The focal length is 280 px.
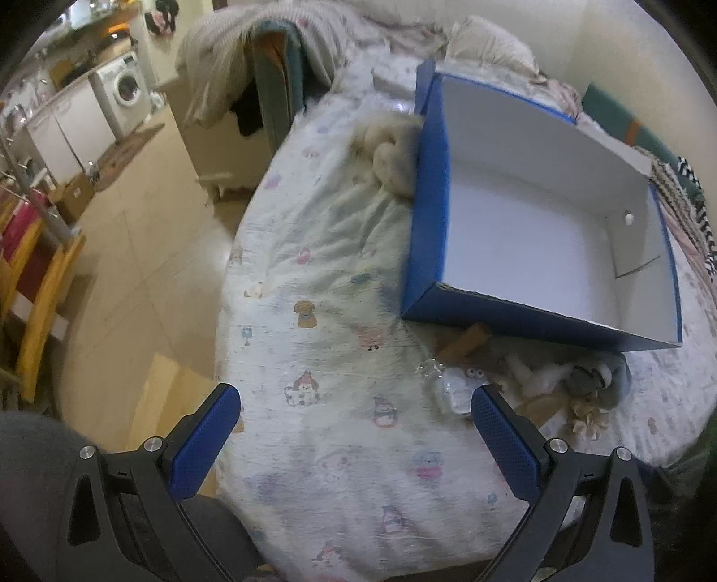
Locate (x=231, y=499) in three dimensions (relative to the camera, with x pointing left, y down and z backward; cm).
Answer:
(9.8, 15.3, -16.1)

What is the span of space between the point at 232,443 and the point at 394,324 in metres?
0.170

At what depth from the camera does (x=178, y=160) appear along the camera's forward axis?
1159 millimetres

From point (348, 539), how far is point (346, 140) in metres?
0.471

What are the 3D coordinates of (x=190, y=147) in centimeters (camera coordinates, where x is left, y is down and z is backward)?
(56.2, -53.7, -70.3)

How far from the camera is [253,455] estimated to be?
6.99 inches

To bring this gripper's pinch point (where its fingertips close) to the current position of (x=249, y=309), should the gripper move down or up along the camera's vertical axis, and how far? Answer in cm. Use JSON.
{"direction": "up", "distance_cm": 3.1}

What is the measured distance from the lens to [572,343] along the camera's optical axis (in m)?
0.225

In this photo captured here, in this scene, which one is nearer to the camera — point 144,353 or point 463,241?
point 463,241

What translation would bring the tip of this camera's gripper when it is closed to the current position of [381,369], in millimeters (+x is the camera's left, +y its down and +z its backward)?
(-22, 20, -96)

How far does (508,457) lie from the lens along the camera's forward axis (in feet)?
0.229

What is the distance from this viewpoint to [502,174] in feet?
0.984

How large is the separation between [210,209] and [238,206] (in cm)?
13.2

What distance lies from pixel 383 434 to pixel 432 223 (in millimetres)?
165

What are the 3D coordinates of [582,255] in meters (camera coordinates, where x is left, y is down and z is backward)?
(-0.305, -0.066, -0.274)

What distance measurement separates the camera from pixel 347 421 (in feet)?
0.670

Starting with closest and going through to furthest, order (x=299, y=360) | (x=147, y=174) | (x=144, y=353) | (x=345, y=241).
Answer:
(x=299, y=360)
(x=345, y=241)
(x=144, y=353)
(x=147, y=174)

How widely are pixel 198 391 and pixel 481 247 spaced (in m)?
0.601

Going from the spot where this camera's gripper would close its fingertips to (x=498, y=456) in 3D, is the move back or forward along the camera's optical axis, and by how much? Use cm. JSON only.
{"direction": "back", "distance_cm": 5.4}

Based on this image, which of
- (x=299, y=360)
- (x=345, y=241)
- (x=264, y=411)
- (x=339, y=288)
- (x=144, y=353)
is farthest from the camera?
(x=144, y=353)

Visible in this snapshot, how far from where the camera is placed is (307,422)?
200 mm

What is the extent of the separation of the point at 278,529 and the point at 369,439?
106mm

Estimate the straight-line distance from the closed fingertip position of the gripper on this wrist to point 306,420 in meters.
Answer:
0.098

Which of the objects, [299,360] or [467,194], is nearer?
[299,360]

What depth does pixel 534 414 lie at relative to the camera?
20.6 cm

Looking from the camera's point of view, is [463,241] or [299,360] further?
[463,241]

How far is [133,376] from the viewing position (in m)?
0.677
